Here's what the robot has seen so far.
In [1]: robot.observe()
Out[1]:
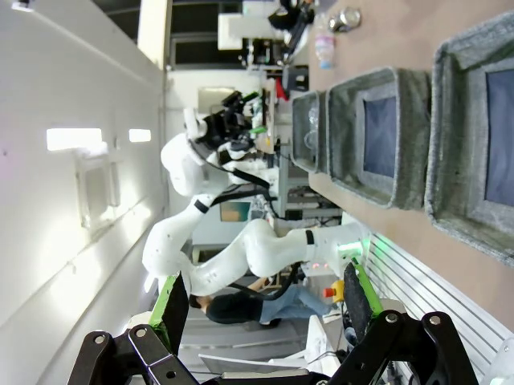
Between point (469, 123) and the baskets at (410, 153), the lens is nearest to point (469, 123).
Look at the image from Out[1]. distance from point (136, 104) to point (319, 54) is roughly 4.03 m
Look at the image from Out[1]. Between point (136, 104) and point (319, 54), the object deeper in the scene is point (136, 104).
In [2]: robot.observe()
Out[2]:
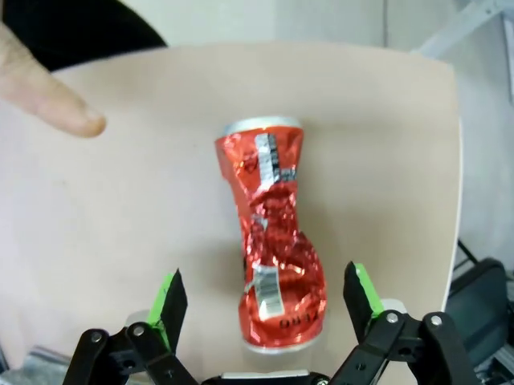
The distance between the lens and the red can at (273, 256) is 0.15 m.
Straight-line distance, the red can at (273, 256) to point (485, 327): 0.93 m.
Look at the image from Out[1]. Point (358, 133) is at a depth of 0.64 m.
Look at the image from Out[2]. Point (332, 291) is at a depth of 0.20 m.
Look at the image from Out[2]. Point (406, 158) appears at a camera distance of 0.18 m.
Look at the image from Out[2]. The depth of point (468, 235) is 1.03 m.
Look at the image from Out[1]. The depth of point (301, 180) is 2.41 m.
